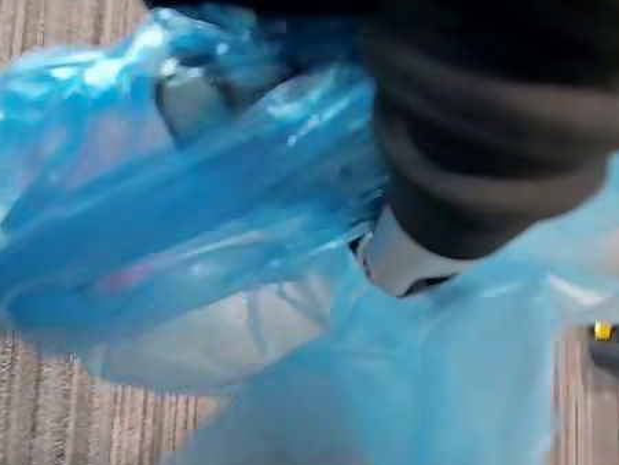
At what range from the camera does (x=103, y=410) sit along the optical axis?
1.788 feet

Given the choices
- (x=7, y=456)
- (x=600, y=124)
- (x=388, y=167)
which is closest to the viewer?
(x=600, y=124)

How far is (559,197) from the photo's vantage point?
0.065 m

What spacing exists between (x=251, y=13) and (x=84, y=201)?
0.064 metres

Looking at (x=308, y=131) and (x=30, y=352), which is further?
(x=30, y=352)

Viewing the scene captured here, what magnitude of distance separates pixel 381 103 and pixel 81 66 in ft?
0.382

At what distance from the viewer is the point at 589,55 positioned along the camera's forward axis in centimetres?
4.7

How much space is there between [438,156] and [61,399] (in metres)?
0.594

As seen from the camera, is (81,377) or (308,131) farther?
(81,377)

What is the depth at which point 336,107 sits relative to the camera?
0.094 m

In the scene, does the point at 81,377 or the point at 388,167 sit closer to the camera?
the point at 388,167

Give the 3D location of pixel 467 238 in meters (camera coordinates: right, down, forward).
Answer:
(0.029, 0.001, 0.075)

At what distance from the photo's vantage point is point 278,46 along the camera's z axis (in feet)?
0.301

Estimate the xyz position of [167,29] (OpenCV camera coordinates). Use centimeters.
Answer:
(-3.4, -5.0, 10.7)

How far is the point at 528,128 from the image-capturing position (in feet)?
0.180

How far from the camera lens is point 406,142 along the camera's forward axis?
6.6 cm

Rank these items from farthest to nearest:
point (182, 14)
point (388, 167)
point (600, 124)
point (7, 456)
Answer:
1. point (7, 456)
2. point (182, 14)
3. point (388, 167)
4. point (600, 124)

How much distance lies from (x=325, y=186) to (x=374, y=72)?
4.2cm

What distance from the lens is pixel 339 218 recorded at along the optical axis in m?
0.112

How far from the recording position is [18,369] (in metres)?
0.503

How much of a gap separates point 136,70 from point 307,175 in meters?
0.051

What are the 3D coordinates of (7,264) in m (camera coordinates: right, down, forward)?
(-0.084, 0.009, 0.124)

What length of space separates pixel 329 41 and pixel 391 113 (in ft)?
0.108
